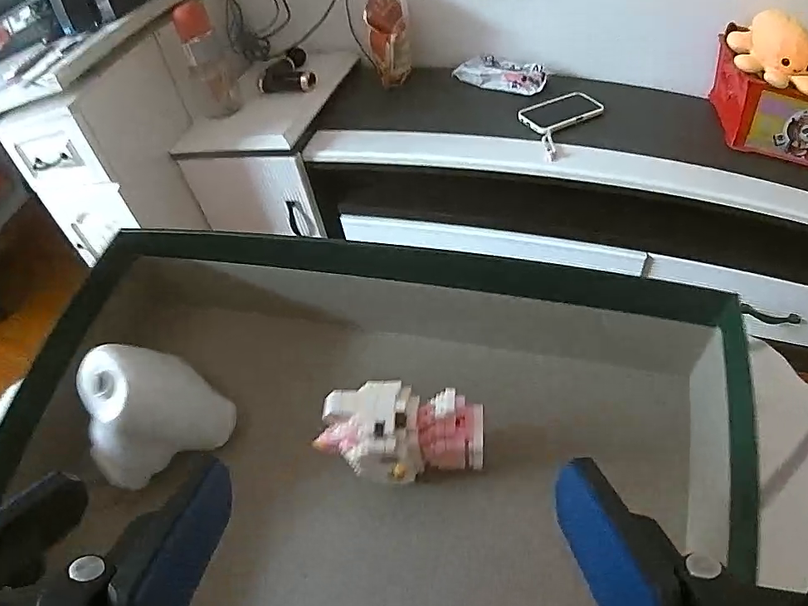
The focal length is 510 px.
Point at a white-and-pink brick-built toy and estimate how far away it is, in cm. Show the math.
Position in the image: (389, 436)
Endpoints: (323, 432), (483, 432)
Size in the image = 483 - 323 = 160 px
True size ≈ 5.2 cm
Distance = focal length × true size / size in the image = 510 × 5.2 / 160 = 16.6 cm
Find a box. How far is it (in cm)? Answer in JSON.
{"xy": [785, 124], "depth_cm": 64.6}
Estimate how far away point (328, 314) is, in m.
0.218
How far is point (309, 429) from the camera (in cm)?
20.0
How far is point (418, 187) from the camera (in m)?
0.910
